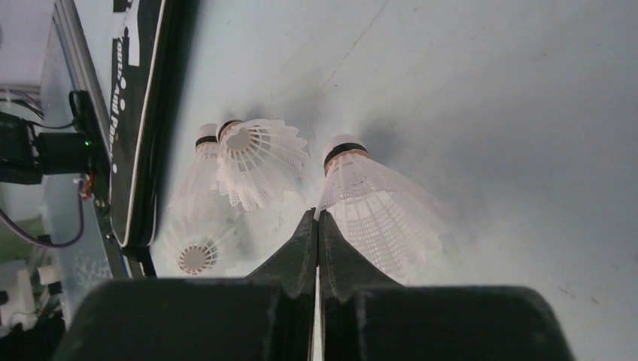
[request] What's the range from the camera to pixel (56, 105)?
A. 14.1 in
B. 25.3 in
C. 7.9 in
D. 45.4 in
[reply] B
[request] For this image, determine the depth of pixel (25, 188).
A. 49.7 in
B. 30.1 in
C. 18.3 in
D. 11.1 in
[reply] B
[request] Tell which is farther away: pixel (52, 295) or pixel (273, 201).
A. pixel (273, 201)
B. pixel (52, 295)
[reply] B
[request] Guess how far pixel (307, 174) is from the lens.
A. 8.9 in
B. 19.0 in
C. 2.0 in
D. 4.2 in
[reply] A
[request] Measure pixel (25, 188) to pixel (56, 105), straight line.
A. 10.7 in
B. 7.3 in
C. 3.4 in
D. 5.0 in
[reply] A
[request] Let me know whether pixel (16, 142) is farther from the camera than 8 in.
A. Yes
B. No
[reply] A
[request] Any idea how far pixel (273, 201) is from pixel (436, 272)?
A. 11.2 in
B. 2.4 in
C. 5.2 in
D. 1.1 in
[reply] C
